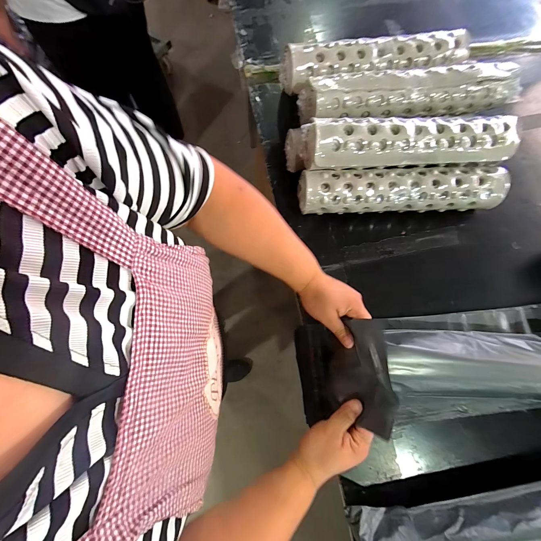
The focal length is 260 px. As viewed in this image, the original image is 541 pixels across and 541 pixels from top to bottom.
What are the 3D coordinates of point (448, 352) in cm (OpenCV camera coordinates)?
(27.9, 12.9, 41.0)

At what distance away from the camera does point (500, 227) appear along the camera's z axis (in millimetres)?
577

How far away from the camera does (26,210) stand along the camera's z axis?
0.153 m

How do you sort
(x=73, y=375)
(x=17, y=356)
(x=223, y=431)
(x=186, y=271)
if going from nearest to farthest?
(x=17, y=356) < (x=73, y=375) < (x=186, y=271) < (x=223, y=431)

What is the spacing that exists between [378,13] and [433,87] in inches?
20.79

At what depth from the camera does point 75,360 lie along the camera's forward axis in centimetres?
17.2

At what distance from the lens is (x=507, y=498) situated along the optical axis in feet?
1.295

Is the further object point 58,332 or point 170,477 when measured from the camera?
point 170,477

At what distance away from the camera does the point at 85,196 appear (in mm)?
179

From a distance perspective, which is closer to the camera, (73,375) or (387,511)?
(73,375)

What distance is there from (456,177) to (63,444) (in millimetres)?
670

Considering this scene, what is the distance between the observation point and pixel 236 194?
1.139 feet

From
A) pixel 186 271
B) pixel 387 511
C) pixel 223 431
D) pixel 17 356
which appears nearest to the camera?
pixel 17 356

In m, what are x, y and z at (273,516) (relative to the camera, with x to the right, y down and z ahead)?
(0.003, 0.287, 0.306)

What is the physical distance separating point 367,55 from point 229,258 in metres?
1.120

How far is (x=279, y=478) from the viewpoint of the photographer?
13.26 inches

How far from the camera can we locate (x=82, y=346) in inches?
6.91

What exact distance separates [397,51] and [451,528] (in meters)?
0.837

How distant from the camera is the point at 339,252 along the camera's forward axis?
552 mm

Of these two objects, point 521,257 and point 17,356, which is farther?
point 521,257

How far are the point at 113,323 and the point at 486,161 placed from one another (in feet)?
2.287

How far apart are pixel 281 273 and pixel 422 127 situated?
1.267ft

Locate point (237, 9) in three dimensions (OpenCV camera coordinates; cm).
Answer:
(-9.6, -75.3, 75.7)
